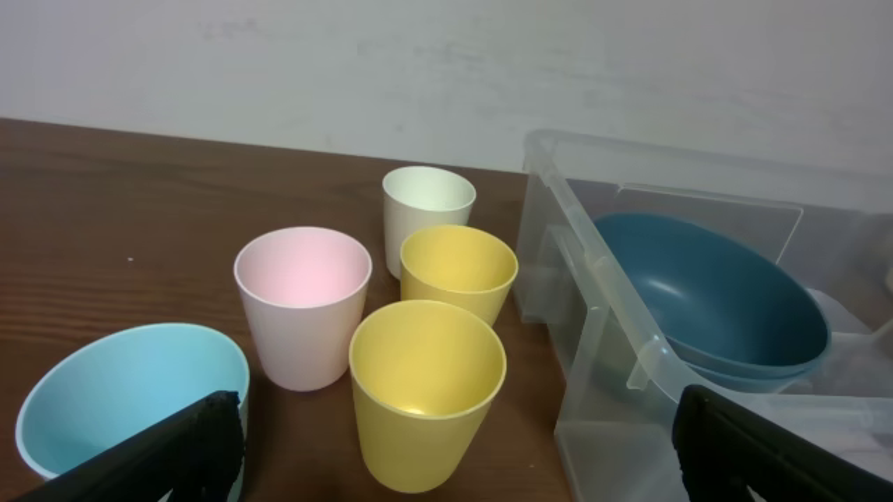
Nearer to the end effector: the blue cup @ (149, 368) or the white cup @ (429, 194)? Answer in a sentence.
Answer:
Of the white cup @ (429, 194) and the blue cup @ (149, 368), the one with less distance to the fingertips is the blue cup.
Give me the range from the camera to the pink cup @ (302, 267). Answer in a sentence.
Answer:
The camera is separated from the pink cup @ (302, 267) by 294mm.
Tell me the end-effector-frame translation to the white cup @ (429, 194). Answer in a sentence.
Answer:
The hand-frame displacement from the fingertips to the white cup @ (429, 194) is 18mm left, 55mm down and 301mm forward.
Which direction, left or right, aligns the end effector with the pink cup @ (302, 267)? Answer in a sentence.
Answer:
From the hand's current position, the pink cup @ (302, 267) is to the left.
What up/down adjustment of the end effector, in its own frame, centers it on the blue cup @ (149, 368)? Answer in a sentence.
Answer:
The TCP, moving up or down in the gripper's own frame to center on the blue cup @ (149, 368), needs to go 68mm down.
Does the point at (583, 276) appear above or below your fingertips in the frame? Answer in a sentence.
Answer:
In the frame, the point at (583, 276) is above the fingertips.
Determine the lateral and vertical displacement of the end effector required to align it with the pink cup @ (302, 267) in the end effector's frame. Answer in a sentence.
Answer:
To line the gripper up with the pink cup @ (302, 267) in its own frame, it should move 96mm left and 66mm down.
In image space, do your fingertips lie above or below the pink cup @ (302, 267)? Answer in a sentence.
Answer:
The fingertips appear below the pink cup @ (302, 267) in the picture.
